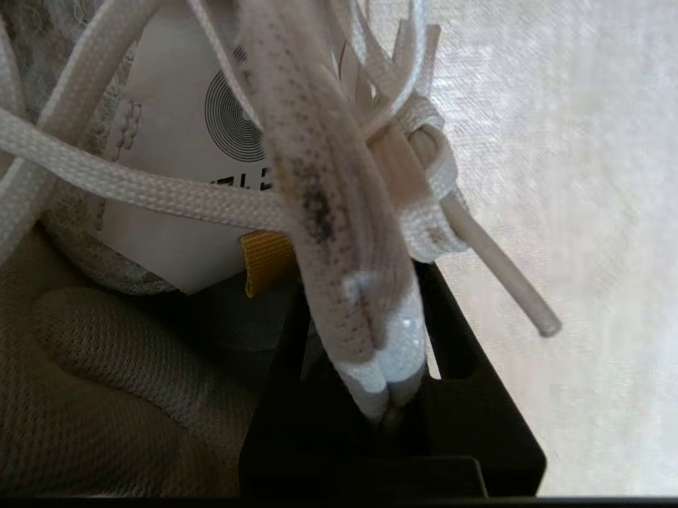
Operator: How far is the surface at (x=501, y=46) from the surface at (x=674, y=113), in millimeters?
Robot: 82 mm
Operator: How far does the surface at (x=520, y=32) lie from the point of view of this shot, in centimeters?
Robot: 18.1 cm
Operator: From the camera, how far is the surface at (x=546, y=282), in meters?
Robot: 0.219 m
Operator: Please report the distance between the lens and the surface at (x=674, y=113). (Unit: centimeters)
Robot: 19.5 cm
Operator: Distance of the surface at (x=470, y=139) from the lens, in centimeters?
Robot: 19.3 cm
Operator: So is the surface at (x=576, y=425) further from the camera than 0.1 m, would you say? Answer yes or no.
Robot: yes
